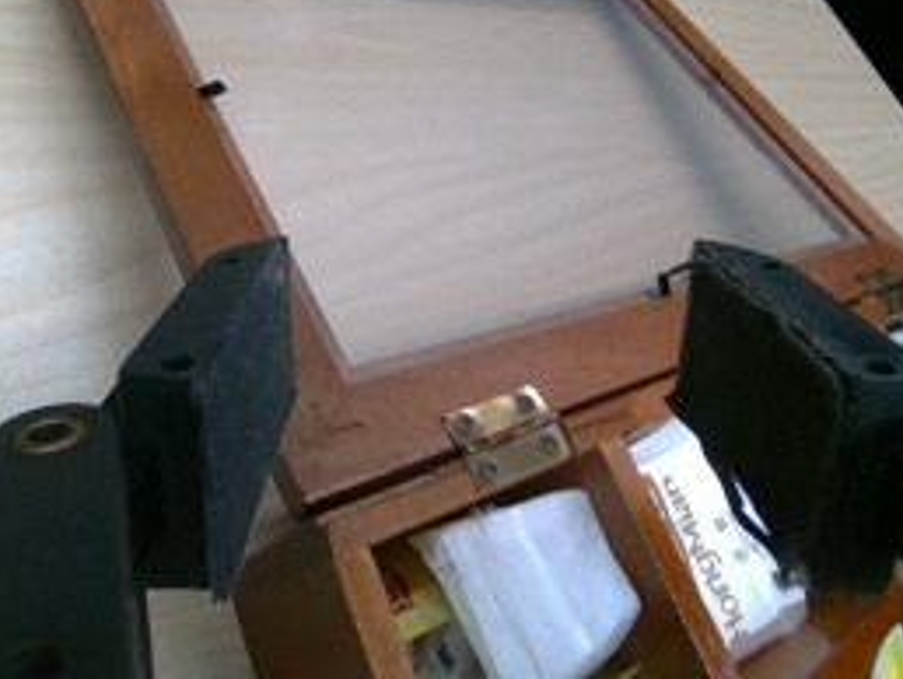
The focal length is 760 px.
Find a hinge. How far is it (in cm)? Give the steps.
Position in the image: (505, 432)
Endpoints: (493, 401), (526, 474)
Size in the image = sqrt((526 - 493)^2 + (474 - 401)^2) = 80 px
Physical size: about 1.5 cm
Depth = focal length * physical size / size in the image = 760 * 1.5 / 80 = 14.2 cm
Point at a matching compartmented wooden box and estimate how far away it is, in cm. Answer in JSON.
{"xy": [425, 92], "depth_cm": 26.0}
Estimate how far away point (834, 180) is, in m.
0.29
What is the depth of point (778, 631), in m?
0.17
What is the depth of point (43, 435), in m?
0.07
